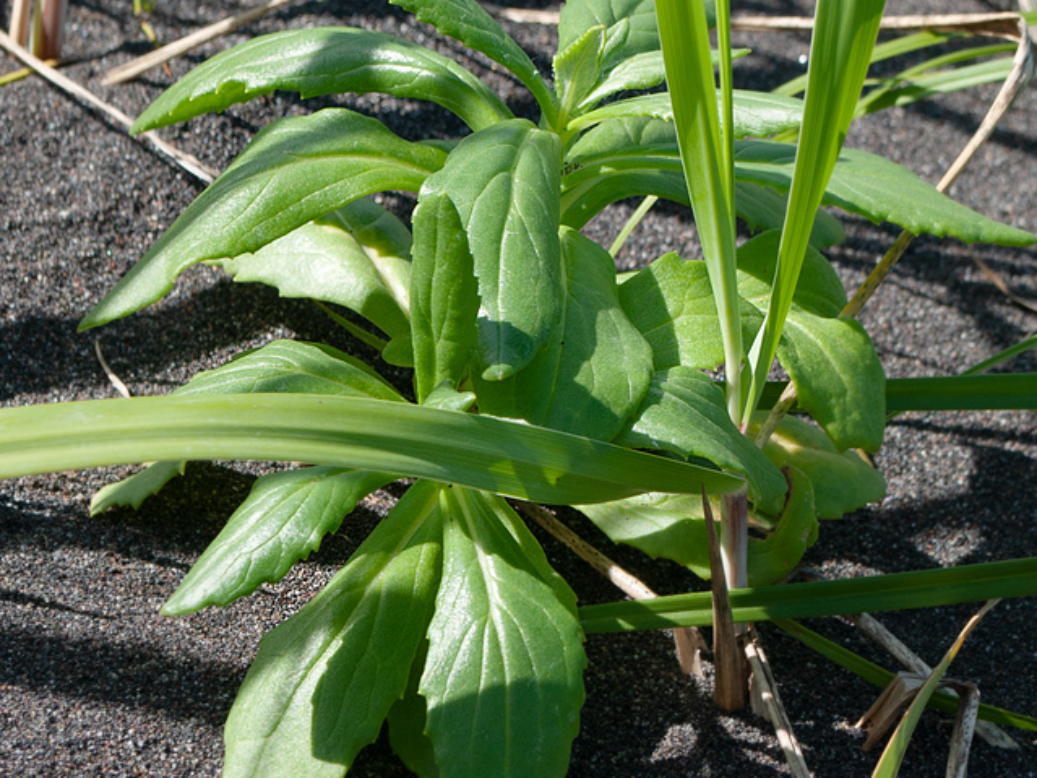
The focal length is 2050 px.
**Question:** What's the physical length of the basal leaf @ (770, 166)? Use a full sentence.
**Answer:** The true length of the basal leaf @ (770, 166), not its pixel size, is 9 cm.

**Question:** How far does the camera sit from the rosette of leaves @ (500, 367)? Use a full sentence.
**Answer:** In camera coordinates, the rosette of leaves @ (500, 367) has a depth of 34 cm.

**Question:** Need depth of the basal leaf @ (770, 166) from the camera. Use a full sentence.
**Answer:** From the viewpoint of this photo, the basal leaf @ (770, 166) is 40 cm away.

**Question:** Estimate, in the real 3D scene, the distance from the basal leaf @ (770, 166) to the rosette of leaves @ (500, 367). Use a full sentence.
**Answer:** The basal leaf @ (770, 166) and the rosette of leaves @ (500, 367) sit about 8 cm from each other.

